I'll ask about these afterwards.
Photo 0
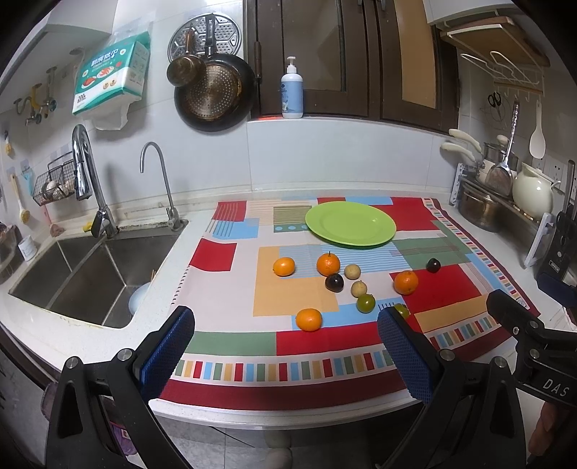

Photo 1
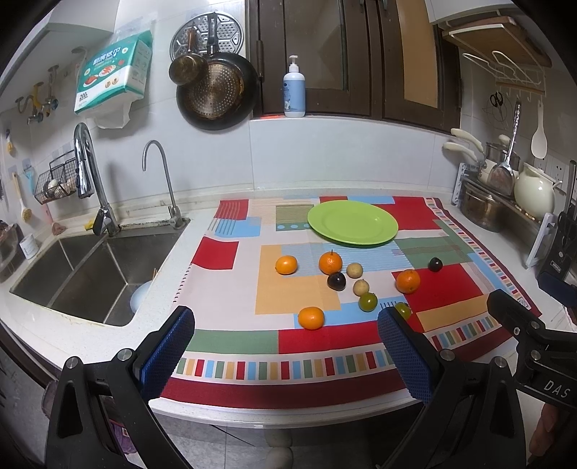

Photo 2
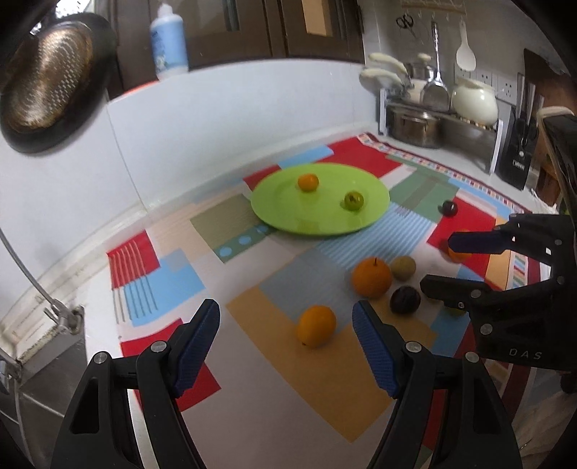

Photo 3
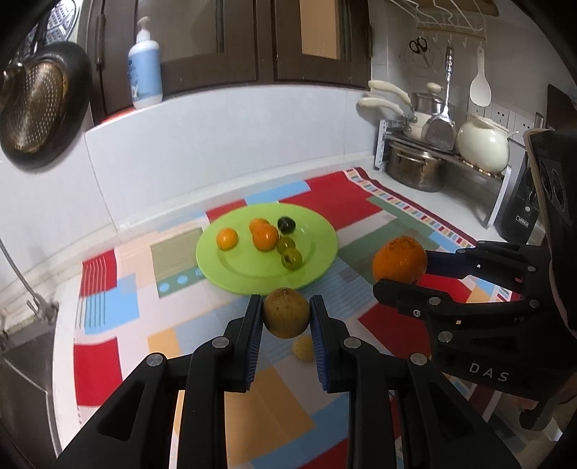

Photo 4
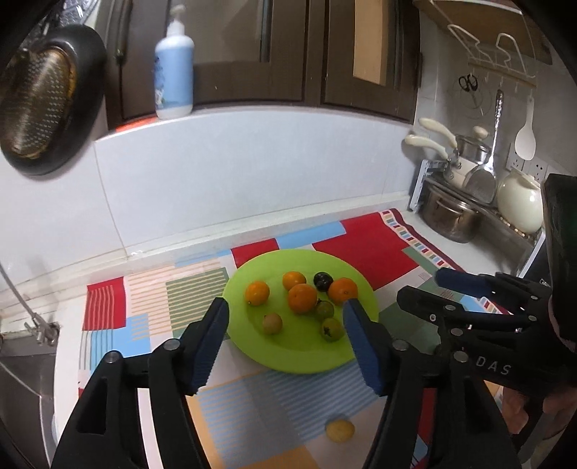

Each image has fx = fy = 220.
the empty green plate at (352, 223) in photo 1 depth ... 516mm.
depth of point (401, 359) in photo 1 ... 75mm.
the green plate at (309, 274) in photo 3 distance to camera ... 284mm.
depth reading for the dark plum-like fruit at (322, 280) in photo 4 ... 317mm.
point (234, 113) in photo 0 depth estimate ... 477mm.
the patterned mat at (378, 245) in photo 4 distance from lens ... 434mm.
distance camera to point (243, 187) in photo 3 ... 442mm.
